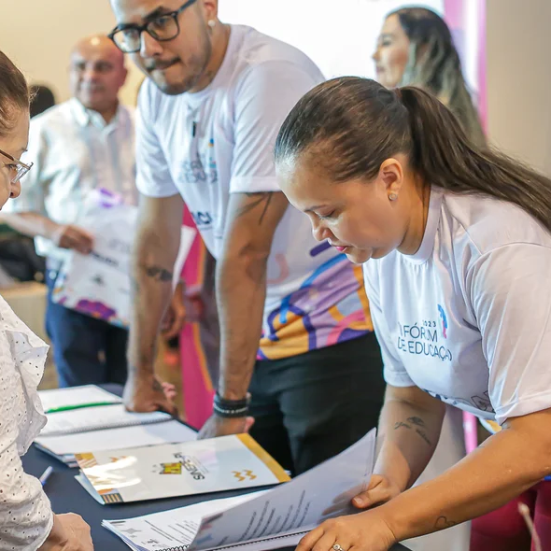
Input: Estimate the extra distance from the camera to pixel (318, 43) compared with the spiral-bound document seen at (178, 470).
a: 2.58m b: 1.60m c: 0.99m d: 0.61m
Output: b: 1.60m
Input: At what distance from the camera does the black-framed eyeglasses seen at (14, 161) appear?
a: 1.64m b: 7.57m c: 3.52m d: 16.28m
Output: a: 1.64m
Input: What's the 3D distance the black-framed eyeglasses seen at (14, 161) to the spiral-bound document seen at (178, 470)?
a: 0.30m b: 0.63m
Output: b: 0.63m
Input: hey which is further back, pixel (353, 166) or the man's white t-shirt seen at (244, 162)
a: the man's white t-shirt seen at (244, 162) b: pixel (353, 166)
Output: a: the man's white t-shirt seen at (244, 162)
